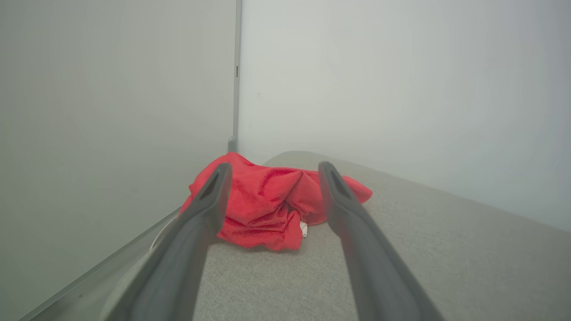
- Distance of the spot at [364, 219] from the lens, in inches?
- About 2.8 inches
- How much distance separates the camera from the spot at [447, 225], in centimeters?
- About 34.6 centimeters
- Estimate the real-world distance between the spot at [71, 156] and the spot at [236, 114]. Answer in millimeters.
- About 543 millimeters
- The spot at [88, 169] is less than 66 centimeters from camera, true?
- Yes
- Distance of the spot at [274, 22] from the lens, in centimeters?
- About 69.7 centimeters
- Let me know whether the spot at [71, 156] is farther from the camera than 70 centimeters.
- No
